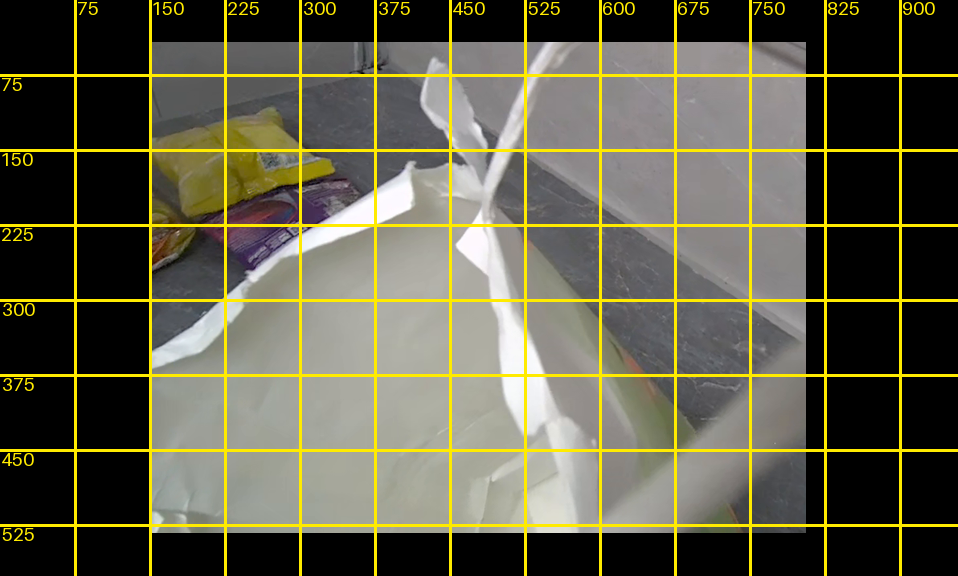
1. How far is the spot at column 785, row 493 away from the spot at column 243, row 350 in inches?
14.9
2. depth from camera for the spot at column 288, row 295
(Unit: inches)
7.4
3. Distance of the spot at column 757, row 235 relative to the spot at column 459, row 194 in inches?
18.5
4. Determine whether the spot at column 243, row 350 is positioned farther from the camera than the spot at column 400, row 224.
Yes
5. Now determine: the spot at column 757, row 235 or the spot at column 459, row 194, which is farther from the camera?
spot at column 757, row 235
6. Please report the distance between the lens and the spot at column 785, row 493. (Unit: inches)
14.8
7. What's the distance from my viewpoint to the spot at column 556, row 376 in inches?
4.0
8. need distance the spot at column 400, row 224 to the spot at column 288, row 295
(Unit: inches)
1.8
